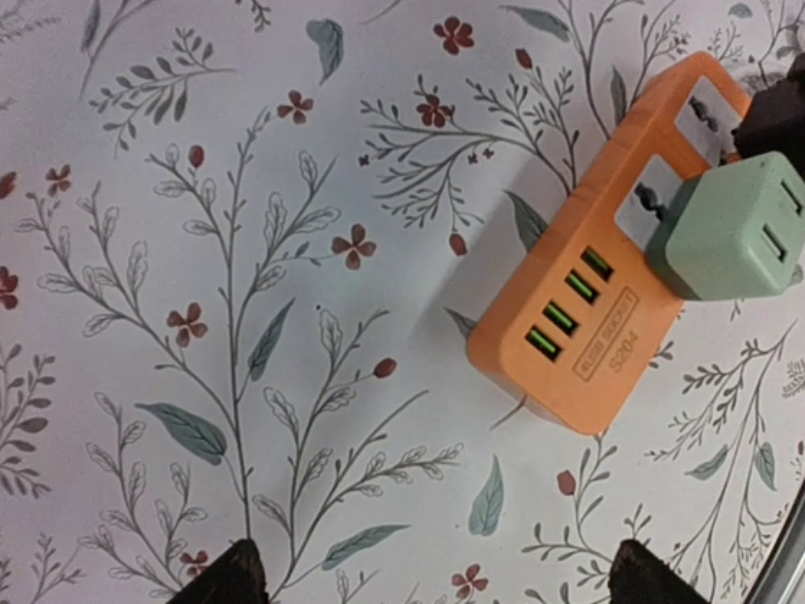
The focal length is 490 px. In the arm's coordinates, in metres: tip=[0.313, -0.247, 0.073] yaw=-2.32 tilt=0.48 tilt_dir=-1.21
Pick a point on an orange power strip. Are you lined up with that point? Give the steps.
Orange power strip: pixel (570, 336)
Going straight down, the gripper lands at: (389, 469)
Gap right in the picture ≈ 0.052 m
Gap up in the picture ≈ 0.047 m
Picture right, in the arm's axes = (cos(yaw), sin(yaw)) = (cos(-2.32), sin(-2.32)) = (-0.681, -0.732)
Picture up, in the arm's axes = (-sin(yaw), cos(yaw)) = (0.732, -0.681)
Move = gap right × picture right + gap up × picture up = 0.052 × (-0.681, -0.732) + 0.047 × (0.732, -0.681) = (-0.001, -0.070) m
Goal = tip + move = (0.313, -0.247) + (-0.001, -0.070) = (0.312, -0.317) m
Length of the move = √((-0.001)² + (-0.070)²) = 0.070 m
Lined up (within 0.02 m)? 0.070 ≥ 0.02, so no
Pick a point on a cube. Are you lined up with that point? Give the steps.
Cube: pixel (730, 238)
Going straight down, the gripper lands at: (389, 469)
Gap right in the picture ≈ 0.081 m
Gap up in the picture ≈ 0.074 m
Picture right, in the arm's axes = (cos(yaw), sin(yaw)) = (cos(-2.32), sin(-2.32)) = (-0.681, -0.732)
Picture up, in the arm's axes = (-sin(yaw), cos(yaw)) = (0.732, -0.681)
Move = gap right × picture right + gap up × picture up = 0.081 × (-0.681, -0.732) + 0.074 × (0.732, -0.681) = (-0.001, -0.110) m
Goal = tip + move = (0.313, -0.247) + (-0.001, -0.110) = (0.312, -0.357) m
Length of the move = √((-0.001)² + (-0.110)²) = 0.110 m
Lined up (within 0.02 m)? 0.110 ≥ 0.02, so no
